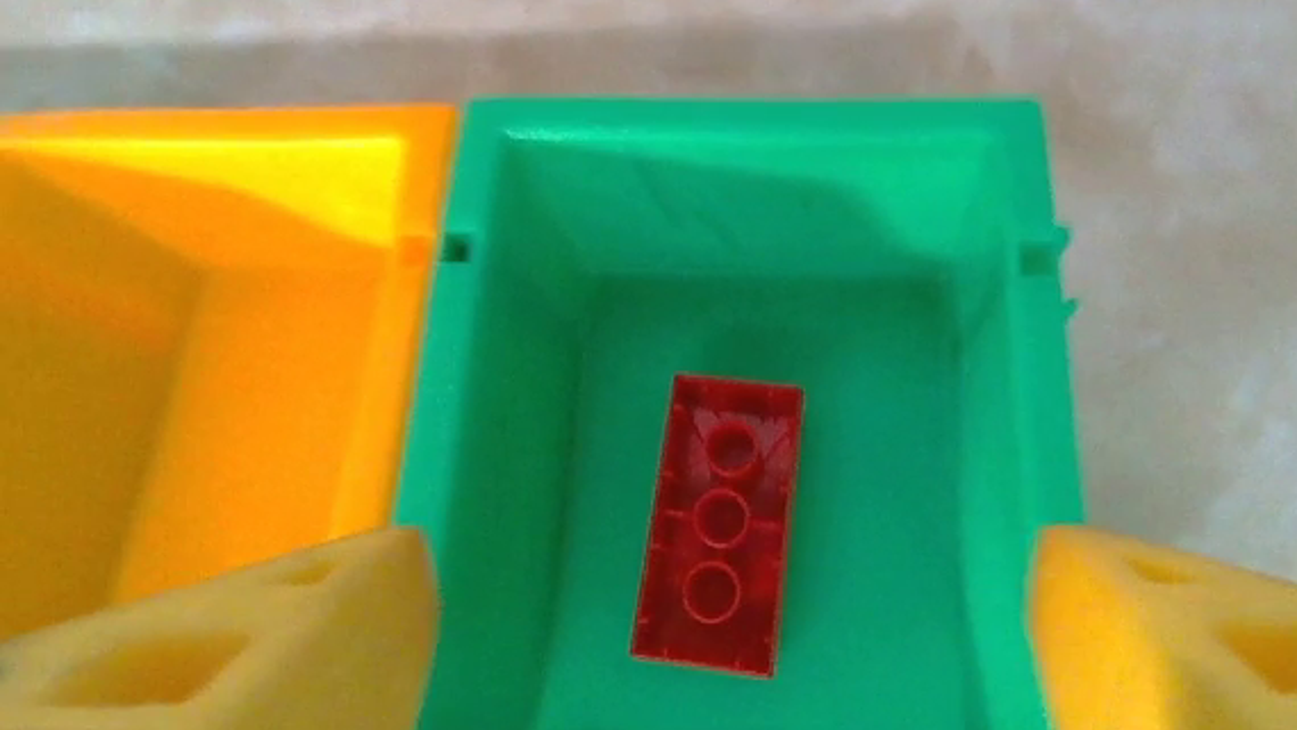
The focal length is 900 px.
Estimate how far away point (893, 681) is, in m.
0.207
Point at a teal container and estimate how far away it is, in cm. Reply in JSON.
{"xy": [856, 253], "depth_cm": 22.9}
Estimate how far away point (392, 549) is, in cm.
8.4
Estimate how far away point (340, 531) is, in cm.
15.9
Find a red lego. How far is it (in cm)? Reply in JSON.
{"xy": [711, 601], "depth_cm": 19.9}
